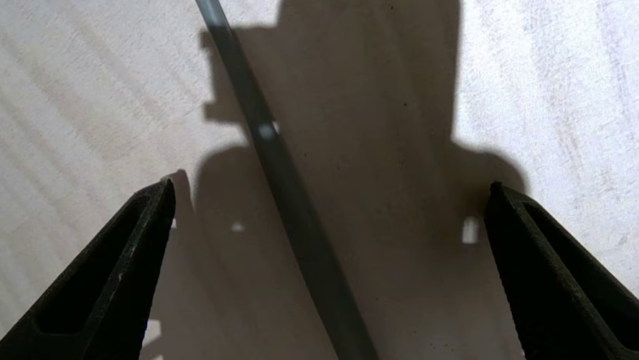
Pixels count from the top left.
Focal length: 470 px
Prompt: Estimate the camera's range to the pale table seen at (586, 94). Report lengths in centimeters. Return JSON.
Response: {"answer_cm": 12.3}

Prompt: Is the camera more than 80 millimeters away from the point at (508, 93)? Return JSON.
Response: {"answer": true}

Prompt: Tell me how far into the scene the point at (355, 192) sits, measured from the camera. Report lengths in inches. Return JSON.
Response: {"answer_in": 5.1}

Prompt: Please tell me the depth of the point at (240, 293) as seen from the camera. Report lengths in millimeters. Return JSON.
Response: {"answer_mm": 113}

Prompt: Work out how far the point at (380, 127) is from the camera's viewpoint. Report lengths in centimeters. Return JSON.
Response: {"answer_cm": 12.7}

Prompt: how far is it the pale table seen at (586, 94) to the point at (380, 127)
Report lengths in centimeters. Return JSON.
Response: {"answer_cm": 5.2}

